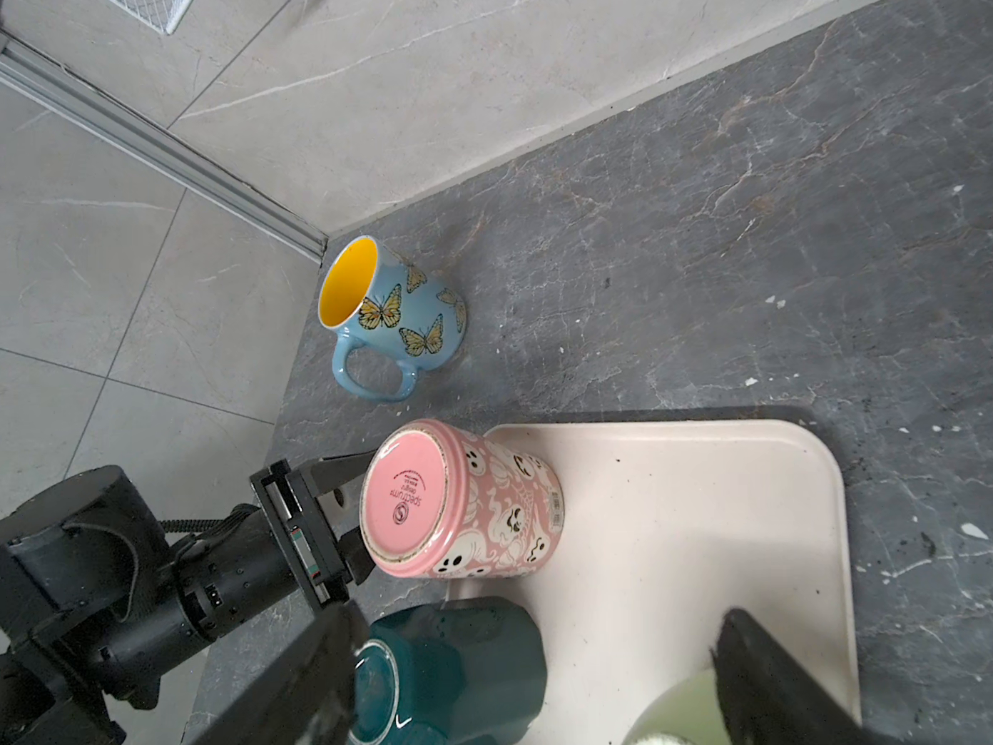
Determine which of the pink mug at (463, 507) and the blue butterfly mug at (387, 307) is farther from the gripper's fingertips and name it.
blue butterfly mug
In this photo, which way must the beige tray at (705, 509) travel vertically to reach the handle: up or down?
up
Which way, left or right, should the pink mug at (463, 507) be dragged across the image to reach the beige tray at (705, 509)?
right
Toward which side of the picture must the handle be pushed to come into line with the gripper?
right
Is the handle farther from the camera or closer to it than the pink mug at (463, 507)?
farther
